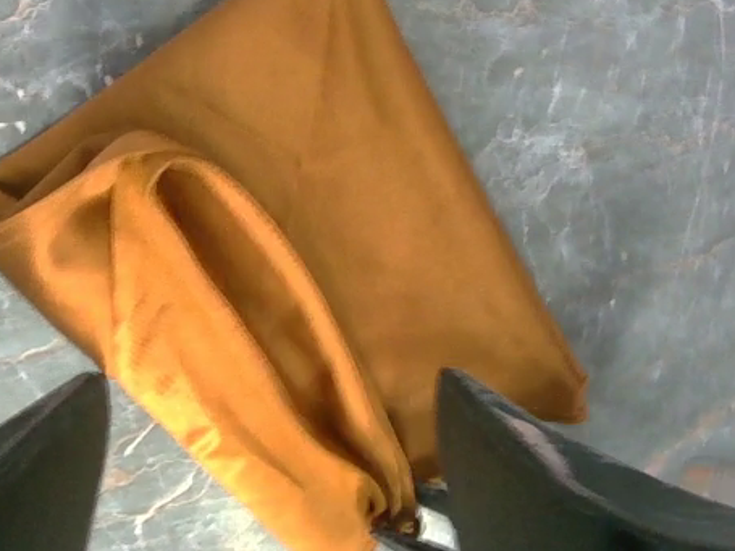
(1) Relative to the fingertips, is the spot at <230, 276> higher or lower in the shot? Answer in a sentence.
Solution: In the shot, the spot at <230, 276> appears higher than the fingertips.
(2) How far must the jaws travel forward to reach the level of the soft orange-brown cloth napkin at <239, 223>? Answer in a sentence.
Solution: In the gripper's forward direction, the gap from the tips to the soft orange-brown cloth napkin at <239, 223> measures 3.6 in.
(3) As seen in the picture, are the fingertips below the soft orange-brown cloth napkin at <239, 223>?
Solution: Yes.
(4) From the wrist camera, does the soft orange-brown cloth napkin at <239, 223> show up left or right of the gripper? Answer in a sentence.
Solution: The lateral correction needed for the soft orange-brown cloth napkin at <239, 223> is to the left.
